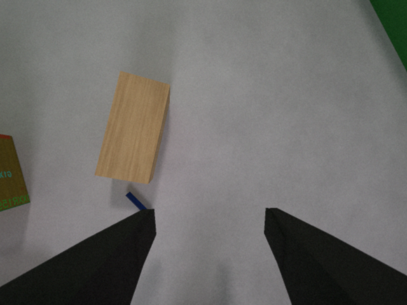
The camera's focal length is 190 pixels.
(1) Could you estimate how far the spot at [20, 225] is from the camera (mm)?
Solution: 179 mm.
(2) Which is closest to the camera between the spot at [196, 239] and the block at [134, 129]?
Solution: The block at [134, 129].
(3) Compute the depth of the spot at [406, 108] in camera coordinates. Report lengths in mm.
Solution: 270 mm.
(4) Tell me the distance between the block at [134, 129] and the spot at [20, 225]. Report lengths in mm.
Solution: 142 mm.
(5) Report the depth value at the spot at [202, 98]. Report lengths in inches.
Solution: 8.4 in.
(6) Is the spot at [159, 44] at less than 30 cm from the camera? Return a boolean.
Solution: True
